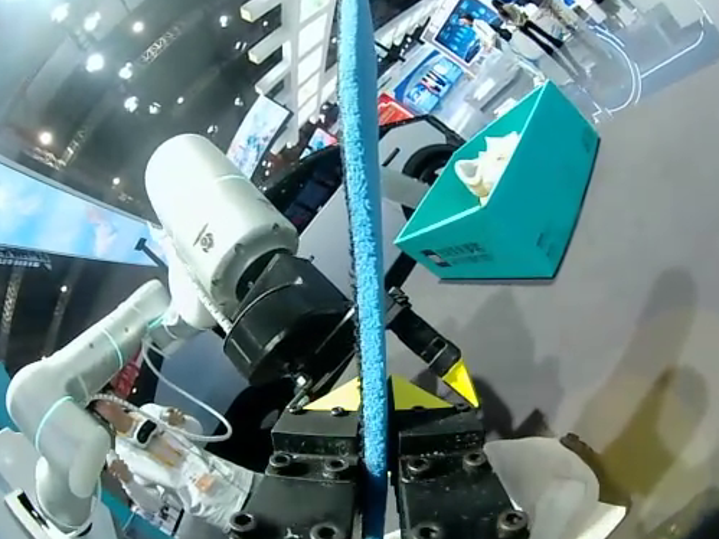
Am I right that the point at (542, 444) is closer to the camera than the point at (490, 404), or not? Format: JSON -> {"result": true}
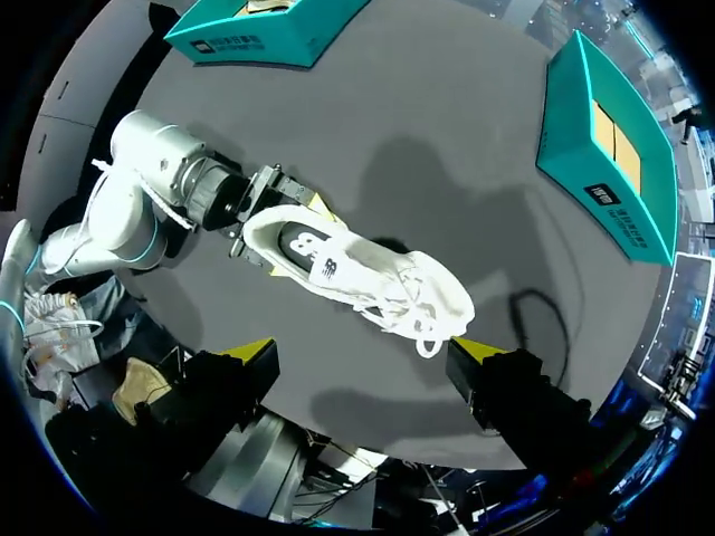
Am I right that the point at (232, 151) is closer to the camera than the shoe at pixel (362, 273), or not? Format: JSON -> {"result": false}
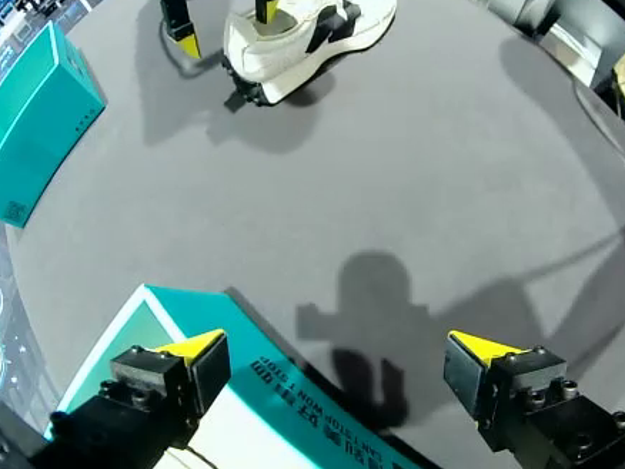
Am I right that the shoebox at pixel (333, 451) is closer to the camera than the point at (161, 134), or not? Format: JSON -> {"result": true}
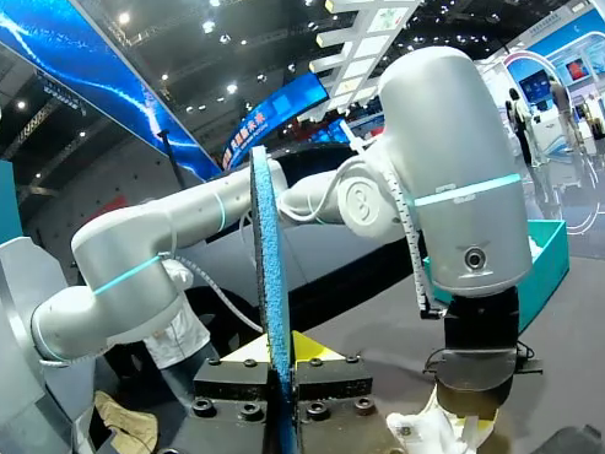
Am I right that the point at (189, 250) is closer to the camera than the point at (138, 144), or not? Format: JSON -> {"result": true}
